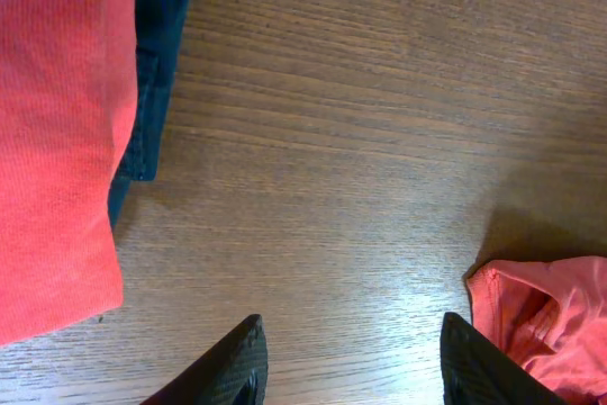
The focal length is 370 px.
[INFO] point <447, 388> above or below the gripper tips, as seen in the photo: below
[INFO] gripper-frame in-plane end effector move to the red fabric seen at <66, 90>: left by 0.069m; up by 0.058m
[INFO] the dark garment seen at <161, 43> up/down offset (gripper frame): up by 0.066m
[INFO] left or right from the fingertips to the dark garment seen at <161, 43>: left
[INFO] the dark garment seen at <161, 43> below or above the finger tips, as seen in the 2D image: above
